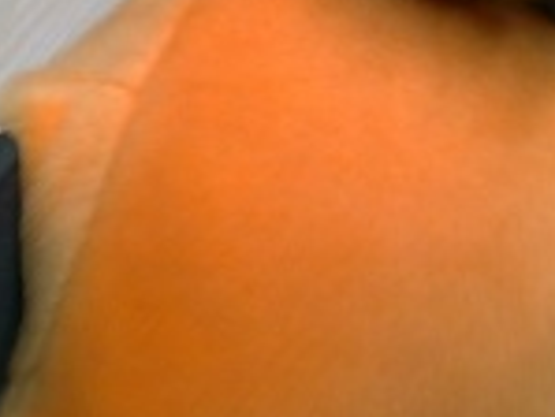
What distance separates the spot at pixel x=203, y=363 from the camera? Around 3.2 inches.
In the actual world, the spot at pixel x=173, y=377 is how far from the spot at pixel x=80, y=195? Around 0.8 inches.
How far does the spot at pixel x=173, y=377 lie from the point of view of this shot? Around 3.0 inches.
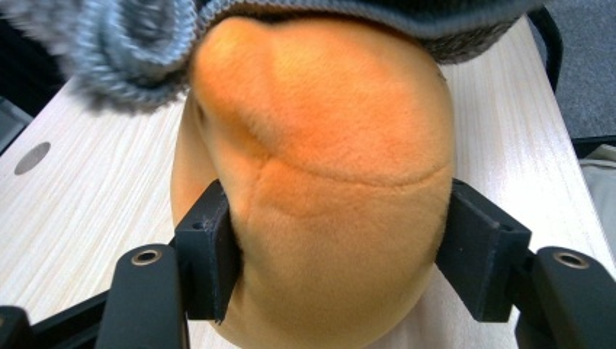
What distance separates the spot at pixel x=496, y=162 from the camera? Around 6.6 inches.
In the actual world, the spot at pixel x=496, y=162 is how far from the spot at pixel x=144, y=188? Around 10.1 inches.
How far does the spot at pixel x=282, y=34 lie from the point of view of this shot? Around 3.2 inches.
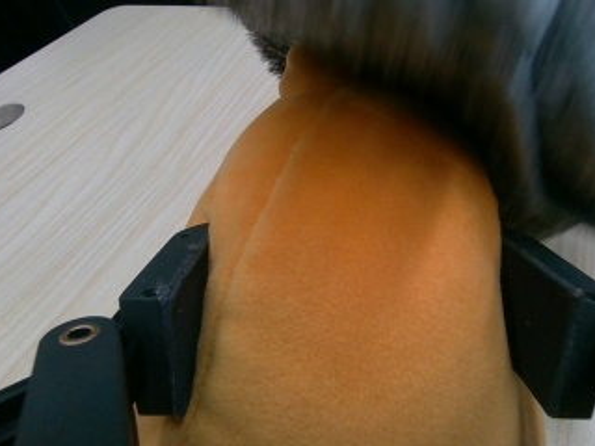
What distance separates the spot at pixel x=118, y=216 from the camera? Around 10.2 inches.
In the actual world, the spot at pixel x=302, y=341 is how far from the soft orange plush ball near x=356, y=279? Around 0.5 inches.
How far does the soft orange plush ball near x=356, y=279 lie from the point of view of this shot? Around 2.7 inches.
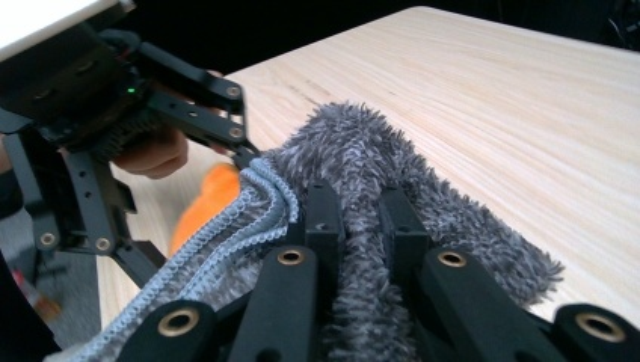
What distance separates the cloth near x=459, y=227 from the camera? Around 3.8 inches.
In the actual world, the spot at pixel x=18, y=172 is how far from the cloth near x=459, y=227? Around 6.9 inches.
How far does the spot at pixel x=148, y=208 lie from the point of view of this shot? Around 12.0 inches.
